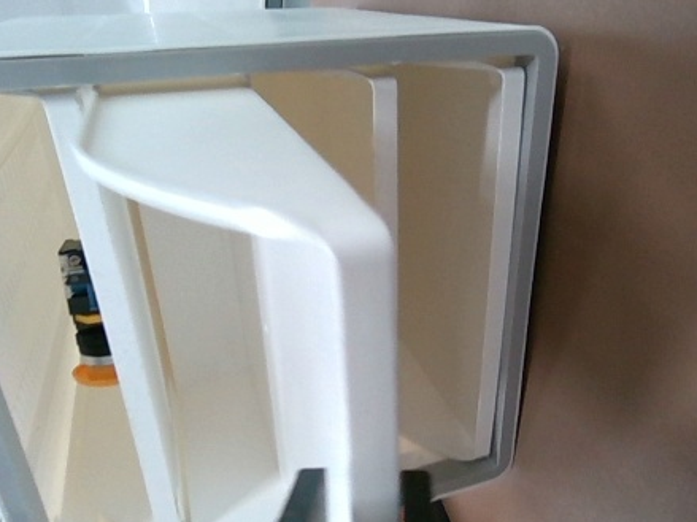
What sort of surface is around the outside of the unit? It's a plain brownish surface.
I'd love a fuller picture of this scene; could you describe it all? A white unit with a grey rim fills much of the view, and a white drawer-like part sticks out of it toward the camera. A small object in black, blue, yellow and orange sits inside at the left, and a plain brownish surface is on the right. Dark gripper tips show at the bottom edge.
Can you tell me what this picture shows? It shows a white container with a grey rim and pale drawer-like compartments, one of them pulled out, with dark gripper fingertips at the bottom edge.
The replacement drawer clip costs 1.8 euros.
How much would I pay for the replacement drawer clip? It costs 1.8 euros.
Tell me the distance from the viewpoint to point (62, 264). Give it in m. approximately 0.324 m
